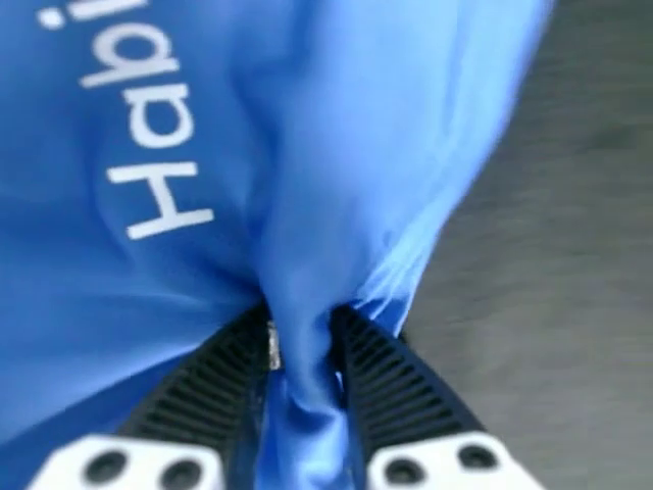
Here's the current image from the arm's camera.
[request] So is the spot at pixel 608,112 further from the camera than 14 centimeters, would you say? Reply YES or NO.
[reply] NO
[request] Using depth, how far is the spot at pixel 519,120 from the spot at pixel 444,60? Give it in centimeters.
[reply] 2.2 centimeters
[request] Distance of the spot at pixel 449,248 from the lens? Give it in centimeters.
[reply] 11.1 centimeters
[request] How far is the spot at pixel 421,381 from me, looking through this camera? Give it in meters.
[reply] 0.095 meters
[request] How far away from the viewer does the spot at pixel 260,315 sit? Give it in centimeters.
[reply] 11.8 centimeters
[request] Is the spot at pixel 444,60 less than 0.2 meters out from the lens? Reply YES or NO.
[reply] YES
